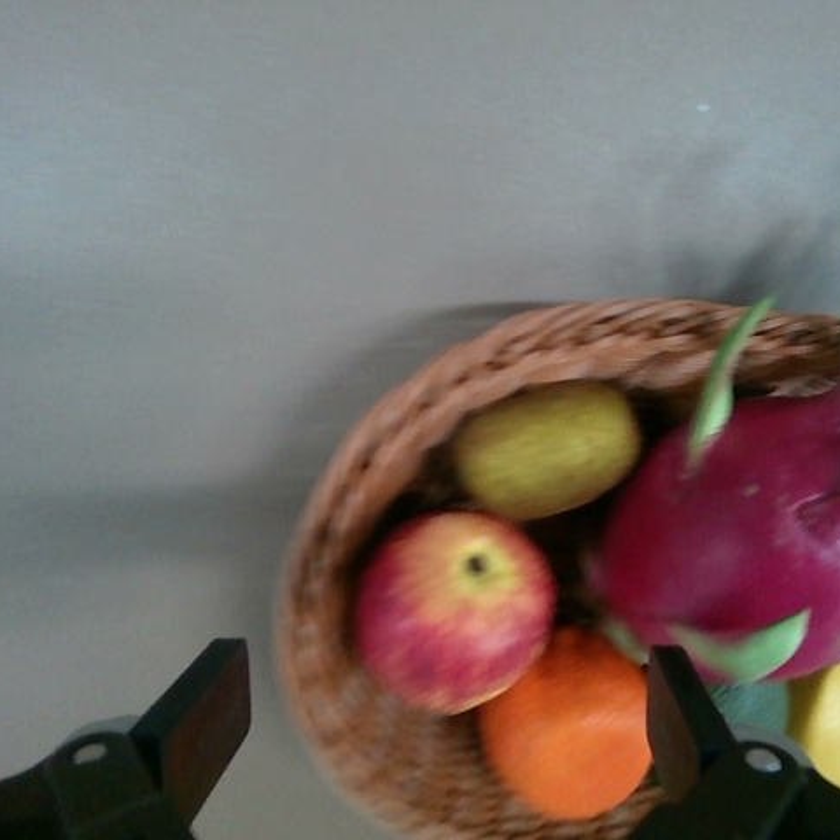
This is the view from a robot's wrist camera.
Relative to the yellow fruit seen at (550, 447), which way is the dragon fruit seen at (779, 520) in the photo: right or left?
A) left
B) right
B) right

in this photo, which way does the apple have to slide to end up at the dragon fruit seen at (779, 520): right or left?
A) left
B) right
B) right

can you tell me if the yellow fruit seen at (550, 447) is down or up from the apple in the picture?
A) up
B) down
A) up

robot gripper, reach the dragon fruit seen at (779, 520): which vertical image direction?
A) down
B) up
B) up

